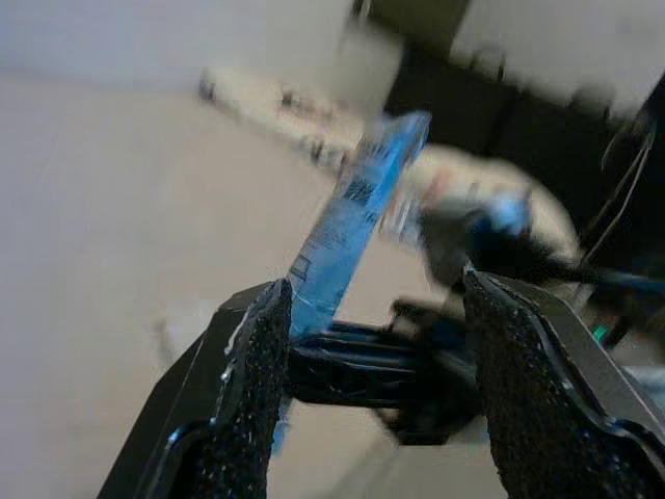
[request] Need to know the nearer one: the spot at pixel (514, 338) or the spot at pixel (181, 252). Answer in a sentence.
[reply] Pretty sure it's the spot at pixel (514, 338).
[request] Need to know the nearer one: the spot at pixel (136, 245) or the spot at pixel (98, 17). Answer in a sentence.
[reply] Pretty sure it's the spot at pixel (136, 245).
[request] Need to know the nearer one: the spot at pixel (154, 267) or the spot at pixel (306, 104). Answer in a sentence.
[reply] Pretty sure it's the spot at pixel (154, 267).
[request] I'm checking: the spot at pixel (564, 438) further than 40 mm from the camera?
[reply] yes
[request] How far is it from the spot at pixel (154, 267) over to the spot at pixel (306, 104)? Answer in a sentence.
[reply] I get 864 mm.
[request] distance the spot at pixel (564, 438) and the spot at pixel (136, 245)
Tell me briefly.
[reply] Estimated: 453 mm.
